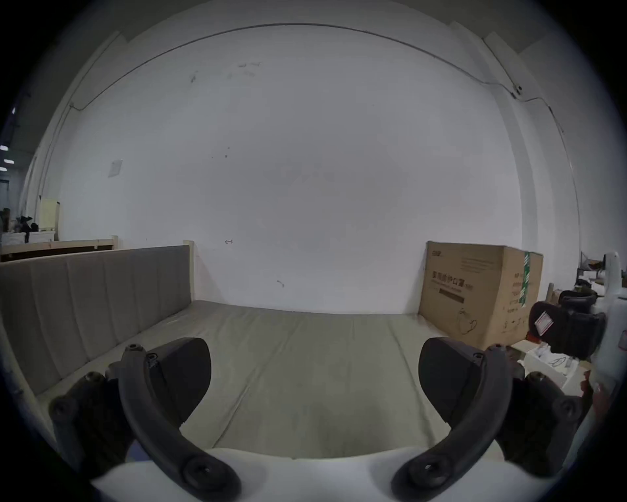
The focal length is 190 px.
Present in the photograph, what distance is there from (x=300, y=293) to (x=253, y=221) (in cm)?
50.9

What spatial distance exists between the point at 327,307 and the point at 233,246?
0.673 meters

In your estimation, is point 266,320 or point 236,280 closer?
point 266,320

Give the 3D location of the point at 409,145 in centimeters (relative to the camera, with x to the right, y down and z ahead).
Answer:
(65.0, -72.0, 103.6)

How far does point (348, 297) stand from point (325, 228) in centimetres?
43.6

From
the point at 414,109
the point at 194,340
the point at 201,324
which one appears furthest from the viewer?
the point at 414,109

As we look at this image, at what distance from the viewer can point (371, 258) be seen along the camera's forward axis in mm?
1090

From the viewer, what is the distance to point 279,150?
1.025m

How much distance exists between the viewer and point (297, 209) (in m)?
1.056

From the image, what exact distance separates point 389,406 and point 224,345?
0.611 meters

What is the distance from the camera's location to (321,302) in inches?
43.08

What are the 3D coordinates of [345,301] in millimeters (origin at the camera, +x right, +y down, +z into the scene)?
(193, 306, 1099)

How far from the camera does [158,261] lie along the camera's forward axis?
70.0cm

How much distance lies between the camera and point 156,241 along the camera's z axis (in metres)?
1.028

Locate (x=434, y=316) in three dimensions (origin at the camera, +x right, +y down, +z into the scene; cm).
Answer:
(73.0, 39.2, 93.2)

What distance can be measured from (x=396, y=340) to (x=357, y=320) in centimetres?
28.2

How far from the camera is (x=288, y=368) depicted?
54.4cm

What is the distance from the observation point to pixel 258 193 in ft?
3.414

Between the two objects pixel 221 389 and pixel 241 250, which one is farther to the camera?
pixel 241 250

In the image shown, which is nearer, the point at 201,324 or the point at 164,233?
the point at 201,324

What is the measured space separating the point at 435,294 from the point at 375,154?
0.942m

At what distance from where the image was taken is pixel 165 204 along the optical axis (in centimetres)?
101.4

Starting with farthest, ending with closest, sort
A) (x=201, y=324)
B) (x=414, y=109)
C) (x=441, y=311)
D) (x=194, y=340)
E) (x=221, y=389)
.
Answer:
(x=414, y=109) → (x=441, y=311) → (x=201, y=324) → (x=221, y=389) → (x=194, y=340)
